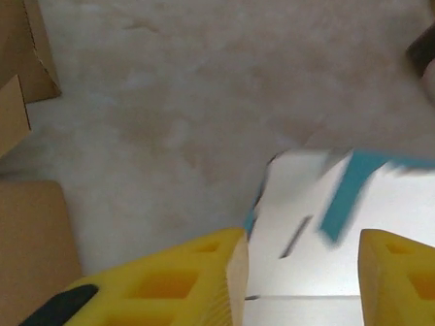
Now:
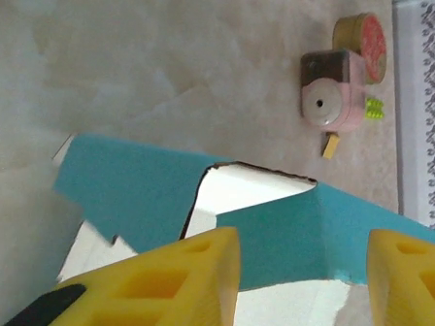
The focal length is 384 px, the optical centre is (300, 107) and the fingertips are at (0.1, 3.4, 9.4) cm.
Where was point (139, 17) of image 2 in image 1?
[246, 108]
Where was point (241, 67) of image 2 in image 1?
[348, 96]
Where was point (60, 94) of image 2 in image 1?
[217, 187]
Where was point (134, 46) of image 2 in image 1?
[251, 129]
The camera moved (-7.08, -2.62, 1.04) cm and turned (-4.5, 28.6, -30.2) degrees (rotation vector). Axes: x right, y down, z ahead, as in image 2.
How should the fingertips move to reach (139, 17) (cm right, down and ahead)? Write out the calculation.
Match in image 1: (246, 108)
Lens distortion: small
With the camera's turn undone = (246, 108) rotated by (4.5, -28.6, 30.2) degrees = (43, -16)
Parallax in x = 43 - 139 = -96 px
Pixels from centre = 43 - 300 = -257 px
Depth = (focal length * move right - pixels from centre * move ahead) / parallax = (384 * (-7.08) - (-257) * 1.04) / (-96) = (-2718.72 - (-267.28)) / (-96) = -2451.44 / (-96) = 25.5 cm
Right of the camera = (x - centre x) * depth / focal length = (139 - 300) * 25.5 / 384 = -10.7 cm
Down from the camera = (y - centre y) * depth / focal length = (17 - 107) * 25.5 / 384 = -6.0 cm
Offset = (right, down, depth) - fingertips = (-10.7, -6.0, 25.5) - (0.1, 3.4, 9.4) = (-10.8, -9.4, 16.1) cm
Between the fingers? no
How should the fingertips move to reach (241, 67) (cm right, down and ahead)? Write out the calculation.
Match in image 1: (348, 96)
Lens distortion: small
With the camera's turn undone = (348, 96) rotated by (4.5, -28.6, 30.2) degrees = (166, 40)
Parallax in x = 166 - 241 = -75 px
Pixels from centre = 166 - 300 = -134 px
Depth = (focal length * move right - pixels from centre * move ahead) / parallax = (384 * (-7.08) - (-134) * 1.04) / (-75) = (-2718.72 - (-139.36)) / (-75) = -2579.36 / (-75) = 34.4 cm
Right of the camera = (x - centre x) * depth / focal length = (241 - 300) * 34.4 / 384 = -5.3 cm
Down from the camera = (y - centre y) * depth / focal length = (67 - 107) * 34.4 / 384 = -3.6 cm
Offset = (right, down, depth) - fingertips = (-5.3, -3.6, 34.4) - (0.1, 3.4, 9.4) = (-5.4, -7.0, 25.0) cm
Between the fingers? no
